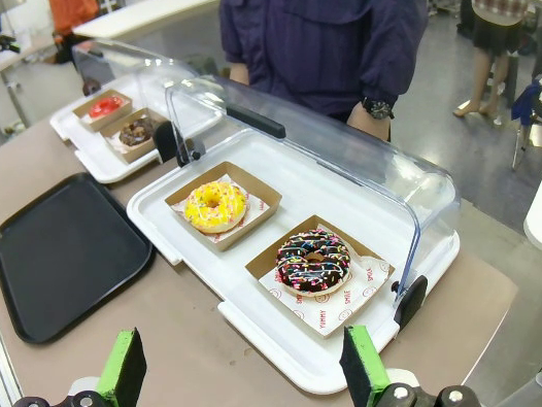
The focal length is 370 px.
Q1. What distance is the black tray at pixel <63, 253> from the camera at?
A. 31.0 cm
B. 56.2 cm
C. 17.1 cm
A1. B

Q2. ok so the spot at pixel <257, 0> and the yellow donut at pixel <215, 206>, which one is further away from the camera in this shot
A. the spot at pixel <257, 0>
B. the yellow donut at pixel <215, 206>
A2. A

Q3. what depth is the spot at pixel <68, 264> at
A. 78.4 cm
B. 54.4 cm
A3. B

Q4. Figure out the depth difference between the spot at pixel <87, 145> and the closer spot at pixel <179, 259>
A. 29.6 cm
B. 11.9 cm
C. 7.5 cm
D. 18.8 cm
A4. A

Q5. How far into the scene is the spot at pixel <428, 328>, counting from the camera?
A. 8.5 cm
B. 14.4 cm
C. 24.3 cm
D. 41.2 cm
A5. D

Q6. Estimate how far from the lens the spot at pixel <304, 123> is.
A. 41.2 cm
B. 89.4 cm
C. 19.0 cm
D. 8.7 cm
A6. A

Q7. What's the range from the camera to the spot at pixel <439, 252>?
A. 42.8 cm
B. 90.2 cm
C. 190.1 cm
A7. A

